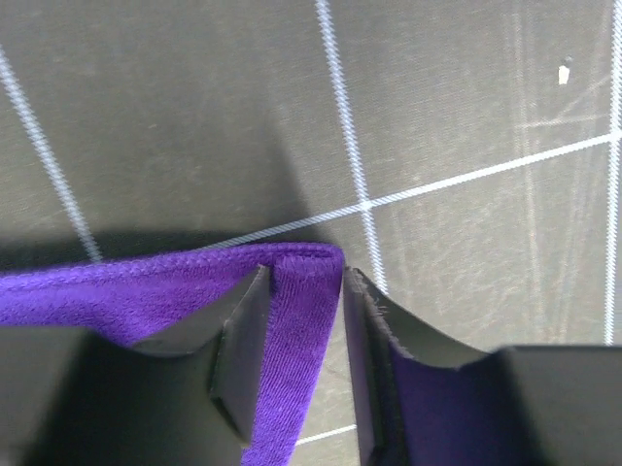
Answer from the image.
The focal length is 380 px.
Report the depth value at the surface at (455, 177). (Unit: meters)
0.150 meters.
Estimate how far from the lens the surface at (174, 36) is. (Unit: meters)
0.123 meters.
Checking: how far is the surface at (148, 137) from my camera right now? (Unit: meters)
0.132 meters.
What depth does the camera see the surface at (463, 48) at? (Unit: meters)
0.134 meters.
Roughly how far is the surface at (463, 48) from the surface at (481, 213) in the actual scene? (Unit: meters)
0.064 meters.
